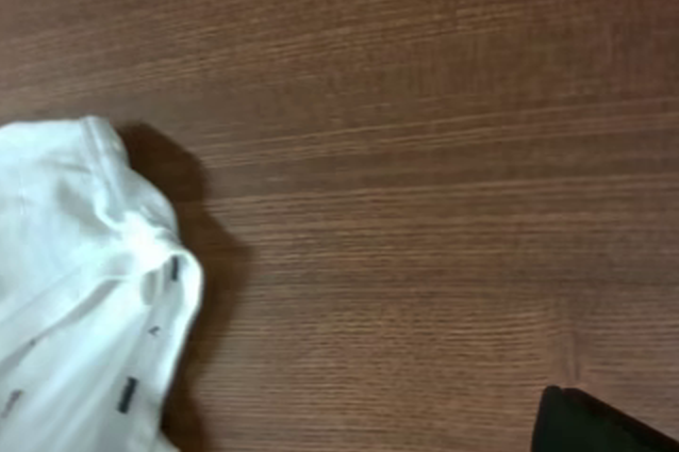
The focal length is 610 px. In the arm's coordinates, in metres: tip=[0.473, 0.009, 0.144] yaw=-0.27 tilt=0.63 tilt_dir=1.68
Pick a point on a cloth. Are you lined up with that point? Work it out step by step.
Cloth: at (31, 302)
Where the gripper would land if it went straight down: (358, 337)
Offset right in the image ≈ -0.131 m
Offset up in the image ≈ 0.012 m
Image right, in the arm's axes = (cos(yaw), sin(yaw)) = (cos(-0.27), sin(-0.27)) = (0.964, -0.267)
Image up, in the arm's axes = (-sin(yaw), cos(yaw)) = (0.267, 0.964)
Move = offset right × image right + offset up × image up = -0.131 × (0.964, -0.267) + 0.012 × (0.267, 0.964) = (-0.123, 0.047) m
New position = tip + move = (0.473, 0.009) + (-0.123, 0.047) = (0.350, 0.056) m
Distance to move = √((-0.123)² + 0.047²) = 0.132 m
Lined up (within 0.02 m)? 0.132 ≥ 0.02, so no
